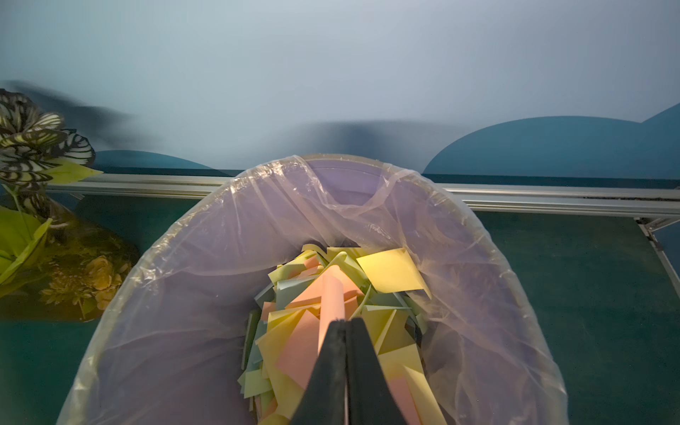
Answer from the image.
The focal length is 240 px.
Question: Scanning sideways across the image, starting from which edge, left or right, would the purple bin seen at (159,370) turn up later?
Answer: right

Question: Pushed sideways the long way to the frame's border, which border does the purple bin seen at (159,370) hit, left or right?
Answer: right

